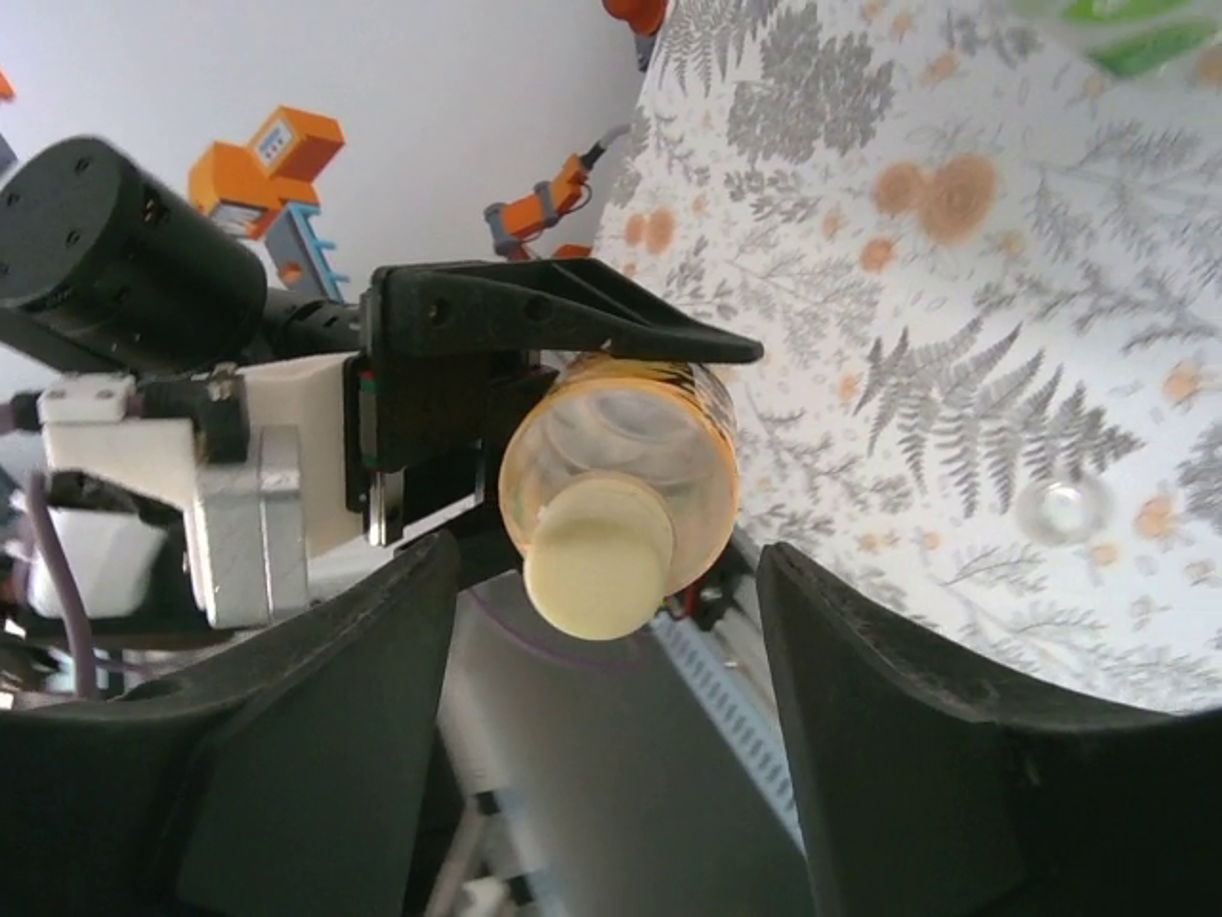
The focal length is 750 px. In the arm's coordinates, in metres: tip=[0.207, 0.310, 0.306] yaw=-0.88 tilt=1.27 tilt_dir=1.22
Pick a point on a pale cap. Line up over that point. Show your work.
Pale cap: at (596, 554)
Going straight down, the gripper lands at: (605, 552)
Offset right in the image: about -0.001 m
Offset up in the image: about 0.000 m
Image right, in the arm's axes = (cos(yaw), sin(yaw)) = (cos(-0.88), sin(-0.88)) = (0.637, -0.771)
Image up, in the arm's axes = (-sin(yaw), cos(yaw)) = (0.771, 0.637)
Move = offset right * image right + offset up * image up = -0.001 * (0.637, -0.771) + 0.000 * (0.771, 0.637) = (-0.001, 0.001) m
New position = tip + move = (0.207, 0.310) + (-0.001, 0.001) = (0.206, 0.311) m
Distance to move = sqrt((-0.001)^2 + 0.001^2) = 0.001 m
Lined up to begin with (within 0.02 m)? 0.001 < 0.02, so yes
